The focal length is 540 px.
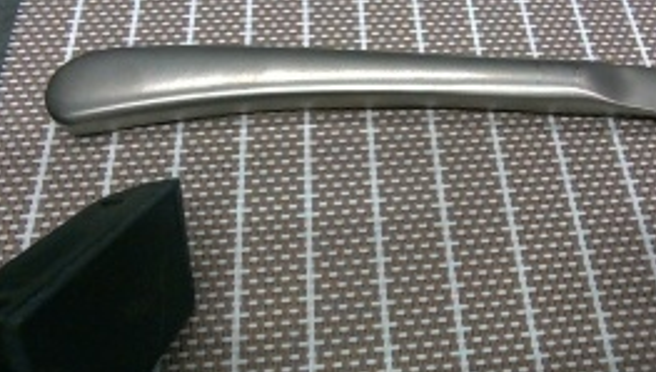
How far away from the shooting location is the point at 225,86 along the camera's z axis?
0.362ft

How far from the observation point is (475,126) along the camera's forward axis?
0.109 meters

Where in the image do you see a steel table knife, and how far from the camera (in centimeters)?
(437, 93), 10.8 centimeters

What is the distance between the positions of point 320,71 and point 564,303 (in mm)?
65

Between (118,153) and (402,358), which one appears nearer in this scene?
(402,358)

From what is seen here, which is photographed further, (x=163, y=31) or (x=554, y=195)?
(x=163, y=31)

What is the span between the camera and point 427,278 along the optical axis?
0.097m

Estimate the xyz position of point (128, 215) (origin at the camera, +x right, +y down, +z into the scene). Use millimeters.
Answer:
(-26, 4, 75)

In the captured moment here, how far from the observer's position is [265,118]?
0.114 metres

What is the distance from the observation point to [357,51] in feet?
0.368

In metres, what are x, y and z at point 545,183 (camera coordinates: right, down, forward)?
(0.043, 0.000, 0.102)

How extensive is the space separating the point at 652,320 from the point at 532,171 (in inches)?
1.38

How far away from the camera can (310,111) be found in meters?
0.114

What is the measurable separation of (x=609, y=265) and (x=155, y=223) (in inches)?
3.06

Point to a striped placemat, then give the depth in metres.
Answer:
(375,323), 0.094 metres

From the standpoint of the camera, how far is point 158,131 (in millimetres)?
114

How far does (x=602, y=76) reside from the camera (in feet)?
0.343

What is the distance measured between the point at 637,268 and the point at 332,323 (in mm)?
57
